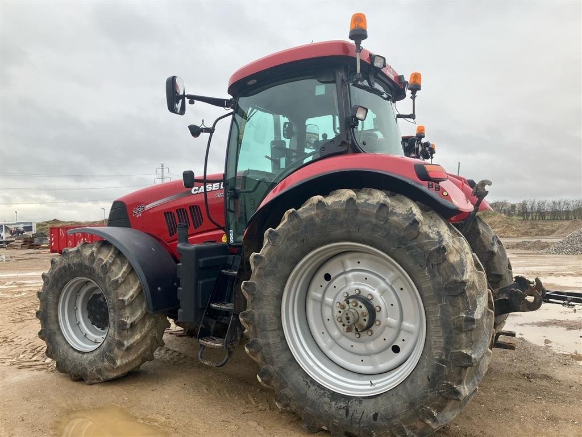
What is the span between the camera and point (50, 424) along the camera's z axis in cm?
291

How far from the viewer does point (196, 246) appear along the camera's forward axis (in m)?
3.48

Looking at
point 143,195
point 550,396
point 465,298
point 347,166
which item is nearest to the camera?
point 465,298

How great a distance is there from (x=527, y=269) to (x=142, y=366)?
10.8 metres

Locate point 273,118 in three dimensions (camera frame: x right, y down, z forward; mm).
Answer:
(-151, -844, 3492)

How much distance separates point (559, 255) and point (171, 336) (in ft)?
52.5

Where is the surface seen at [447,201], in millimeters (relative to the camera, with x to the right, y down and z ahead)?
(923, -99, 2434)

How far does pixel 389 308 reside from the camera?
2.59 m

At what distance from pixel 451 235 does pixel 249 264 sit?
151 centimetres

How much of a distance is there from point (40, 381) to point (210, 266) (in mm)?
1935

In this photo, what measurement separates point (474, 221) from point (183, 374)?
3.01 m

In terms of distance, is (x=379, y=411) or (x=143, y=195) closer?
(x=379, y=411)

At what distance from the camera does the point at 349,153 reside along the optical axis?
3070mm

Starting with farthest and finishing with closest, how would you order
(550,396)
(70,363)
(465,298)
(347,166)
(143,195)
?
(143,195) → (70,363) → (550,396) → (347,166) → (465,298)

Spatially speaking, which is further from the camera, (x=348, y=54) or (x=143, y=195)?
(x=143, y=195)

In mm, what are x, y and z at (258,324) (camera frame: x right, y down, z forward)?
(-218, 708, 2756)

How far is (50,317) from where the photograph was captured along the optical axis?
404cm

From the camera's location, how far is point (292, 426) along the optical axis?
2725 millimetres

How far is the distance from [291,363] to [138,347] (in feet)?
5.27

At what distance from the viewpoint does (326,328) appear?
9.28ft

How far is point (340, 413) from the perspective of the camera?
96.7 inches

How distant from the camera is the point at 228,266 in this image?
3.64m
